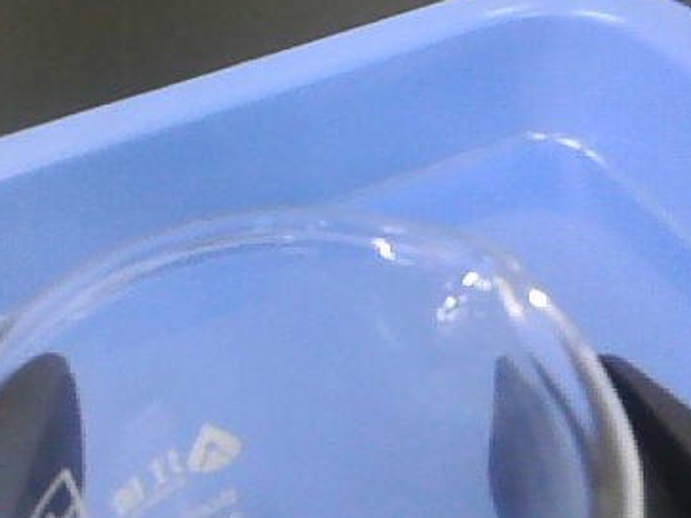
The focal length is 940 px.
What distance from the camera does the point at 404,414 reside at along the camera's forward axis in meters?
0.13

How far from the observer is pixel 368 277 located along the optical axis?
117 millimetres

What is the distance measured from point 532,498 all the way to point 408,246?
0.104ft

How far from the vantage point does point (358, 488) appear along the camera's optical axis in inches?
6.07

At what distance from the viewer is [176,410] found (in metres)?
0.13

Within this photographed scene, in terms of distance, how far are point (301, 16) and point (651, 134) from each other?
0.14 meters

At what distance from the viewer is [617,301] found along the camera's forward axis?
19.8 cm

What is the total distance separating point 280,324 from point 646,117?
11.2 cm

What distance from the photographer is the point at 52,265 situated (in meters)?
0.19

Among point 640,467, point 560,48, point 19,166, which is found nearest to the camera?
point 640,467

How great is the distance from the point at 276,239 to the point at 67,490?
0.04 m

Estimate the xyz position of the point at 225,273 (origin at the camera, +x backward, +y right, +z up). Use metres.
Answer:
(-0.114, -0.015, -0.002)

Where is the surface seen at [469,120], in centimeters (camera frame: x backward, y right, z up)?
(-21.1, 2.8, 3.1)

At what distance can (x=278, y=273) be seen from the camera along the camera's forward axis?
0.381 ft

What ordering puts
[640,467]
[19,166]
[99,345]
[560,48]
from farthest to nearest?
[560,48] > [19,166] > [99,345] > [640,467]

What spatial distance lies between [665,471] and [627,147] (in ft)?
0.41

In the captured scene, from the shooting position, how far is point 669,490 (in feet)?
0.29

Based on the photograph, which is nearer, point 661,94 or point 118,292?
point 118,292

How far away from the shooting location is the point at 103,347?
0.11 m

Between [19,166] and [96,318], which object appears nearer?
[96,318]

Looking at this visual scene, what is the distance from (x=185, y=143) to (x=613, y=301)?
0.09 m

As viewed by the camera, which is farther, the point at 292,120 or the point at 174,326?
the point at 292,120

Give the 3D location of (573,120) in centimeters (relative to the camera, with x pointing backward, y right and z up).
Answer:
(-21.1, 5.1, 3.1)
